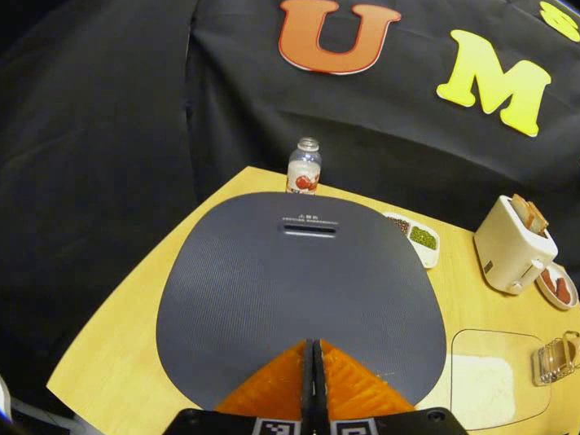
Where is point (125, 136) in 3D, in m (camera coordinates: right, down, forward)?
(-0.441, -0.251, 0.557)

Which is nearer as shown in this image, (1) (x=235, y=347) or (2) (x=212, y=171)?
(1) (x=235, y=347)

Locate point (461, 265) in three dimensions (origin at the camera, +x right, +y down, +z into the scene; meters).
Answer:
(0.364, 0.112, 0.459)

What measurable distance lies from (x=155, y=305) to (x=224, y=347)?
264 millimetres

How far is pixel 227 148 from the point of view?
0.773 meters

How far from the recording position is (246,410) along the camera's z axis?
73 mm

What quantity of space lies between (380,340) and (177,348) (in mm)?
136

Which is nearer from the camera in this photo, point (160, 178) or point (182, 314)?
point (182, 314)

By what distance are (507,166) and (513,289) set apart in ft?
1.420

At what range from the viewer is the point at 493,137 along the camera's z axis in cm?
53.8

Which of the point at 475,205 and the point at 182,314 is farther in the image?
the point at 475,205

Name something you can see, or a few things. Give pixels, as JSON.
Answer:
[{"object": "cooker", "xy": [297, 288]}]

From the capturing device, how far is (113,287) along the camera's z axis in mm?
684

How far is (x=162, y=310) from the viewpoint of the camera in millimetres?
156

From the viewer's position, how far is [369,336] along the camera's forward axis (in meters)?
0.151

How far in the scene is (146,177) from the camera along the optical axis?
26.70 inches

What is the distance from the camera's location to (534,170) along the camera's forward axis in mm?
519

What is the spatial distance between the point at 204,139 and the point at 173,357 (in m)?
0.765
